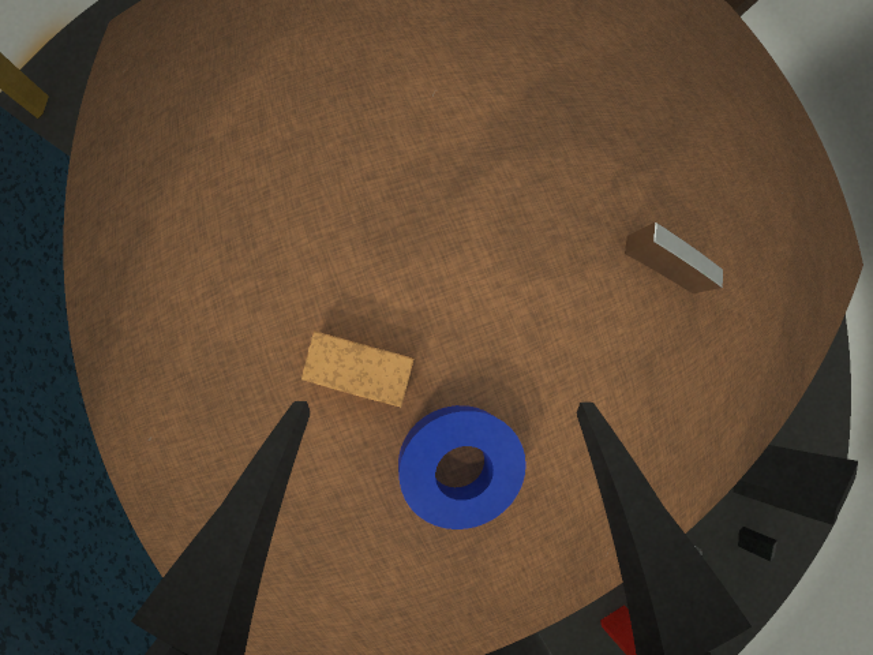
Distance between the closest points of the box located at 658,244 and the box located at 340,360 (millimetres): 165
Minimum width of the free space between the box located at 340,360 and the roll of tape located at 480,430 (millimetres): 15
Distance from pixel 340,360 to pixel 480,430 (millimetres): 82
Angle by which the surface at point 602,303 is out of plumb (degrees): 90
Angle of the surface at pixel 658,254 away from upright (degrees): 1
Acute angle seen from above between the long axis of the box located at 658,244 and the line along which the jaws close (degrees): 18
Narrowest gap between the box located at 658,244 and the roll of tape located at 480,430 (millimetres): 147
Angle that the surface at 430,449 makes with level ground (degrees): 0
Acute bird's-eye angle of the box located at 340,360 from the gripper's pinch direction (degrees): 15
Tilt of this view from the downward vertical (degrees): 9
